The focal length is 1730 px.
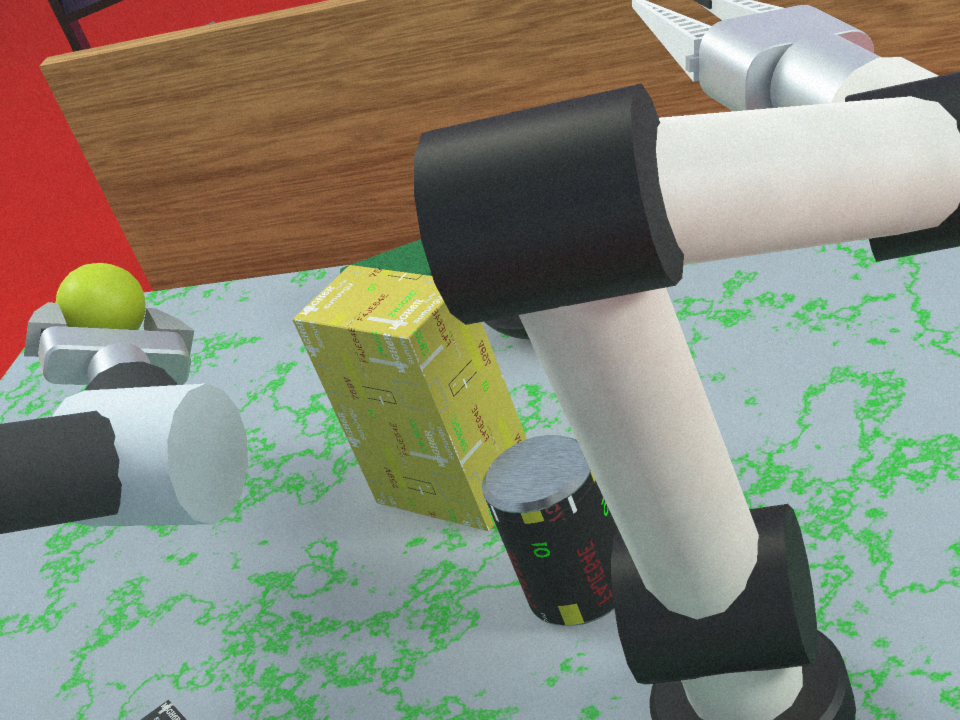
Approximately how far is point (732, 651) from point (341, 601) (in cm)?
39.0

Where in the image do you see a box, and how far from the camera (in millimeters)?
[411, 391], 1193 millimeters

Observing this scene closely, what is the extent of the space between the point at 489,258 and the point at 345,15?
0.993 m

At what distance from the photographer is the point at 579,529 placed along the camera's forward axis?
109.7 cm

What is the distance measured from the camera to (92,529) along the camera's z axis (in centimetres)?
141.5

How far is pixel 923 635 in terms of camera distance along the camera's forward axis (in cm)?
104.0

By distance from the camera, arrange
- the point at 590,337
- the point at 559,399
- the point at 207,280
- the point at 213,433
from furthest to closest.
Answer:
the point at 207,280
the point at 213,433
the point at 559,399
the point at 590,337

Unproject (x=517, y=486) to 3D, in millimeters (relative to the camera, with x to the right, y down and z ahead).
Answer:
(24, 80, 1100)

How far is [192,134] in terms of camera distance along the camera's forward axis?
5.924ft

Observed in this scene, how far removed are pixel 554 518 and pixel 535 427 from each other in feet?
0.831

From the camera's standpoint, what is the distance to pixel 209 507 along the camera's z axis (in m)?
1.181

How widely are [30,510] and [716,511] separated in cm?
49.1

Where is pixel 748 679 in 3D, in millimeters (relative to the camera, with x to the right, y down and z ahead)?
(149, 177, 959)

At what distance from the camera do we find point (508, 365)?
141.6 cm

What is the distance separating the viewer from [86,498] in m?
1.153

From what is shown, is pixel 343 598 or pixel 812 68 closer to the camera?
pixel 812 68

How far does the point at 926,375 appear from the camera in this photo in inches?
48.67

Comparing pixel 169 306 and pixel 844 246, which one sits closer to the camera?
pixel 844 246
